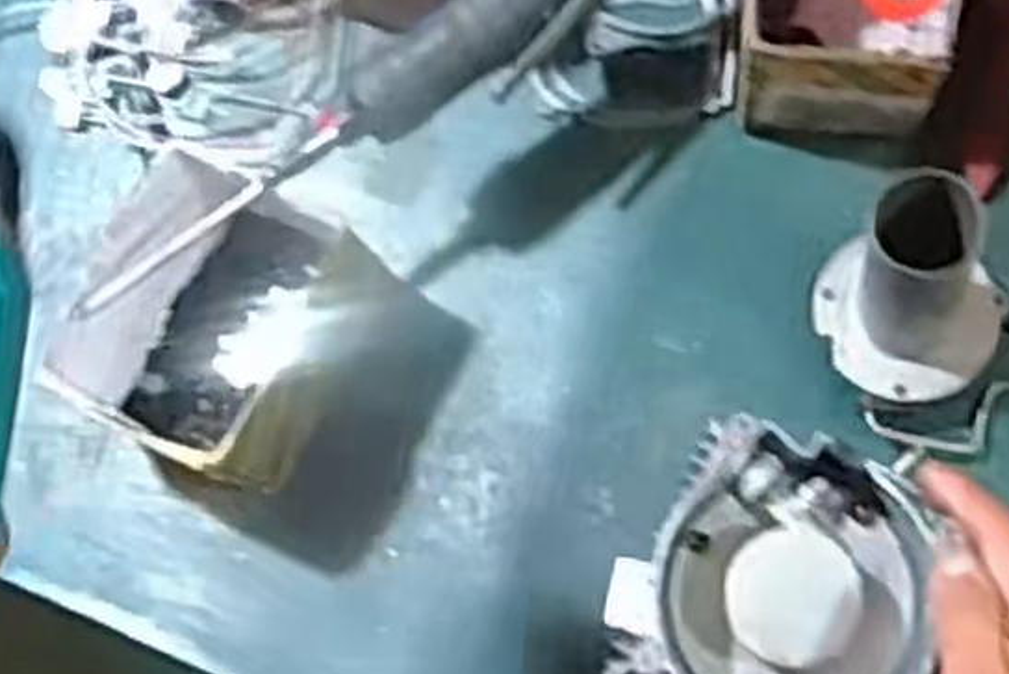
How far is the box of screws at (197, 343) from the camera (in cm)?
75.3
